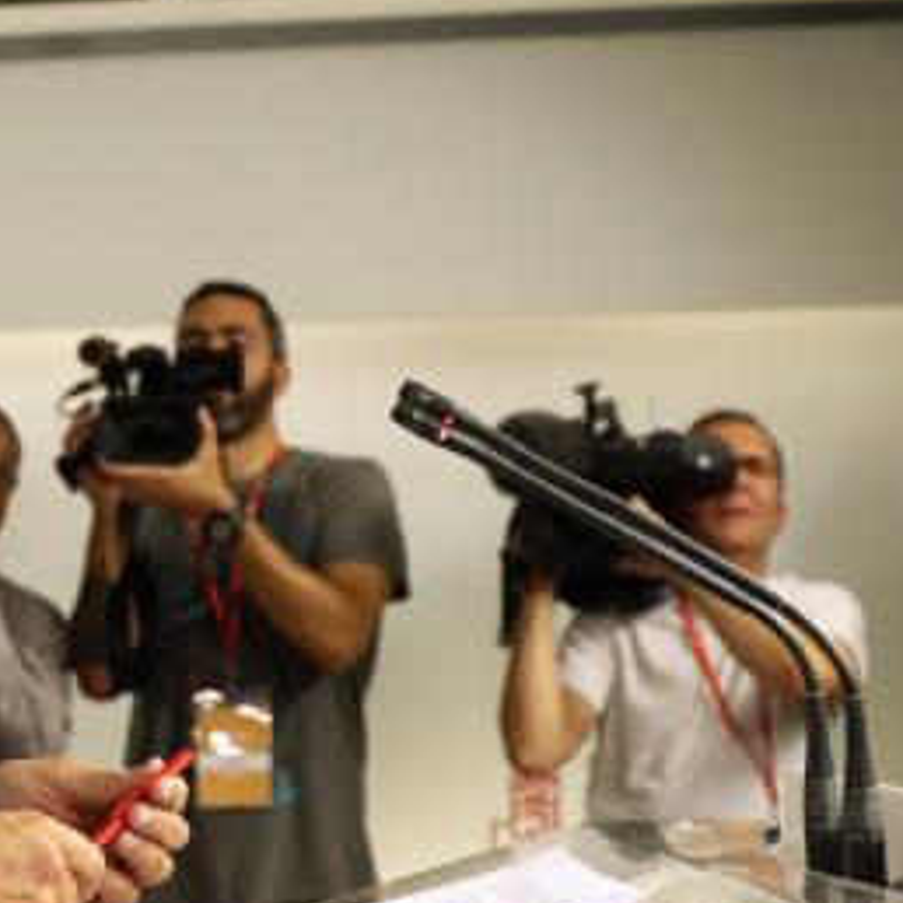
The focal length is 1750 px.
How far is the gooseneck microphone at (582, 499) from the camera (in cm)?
102.1
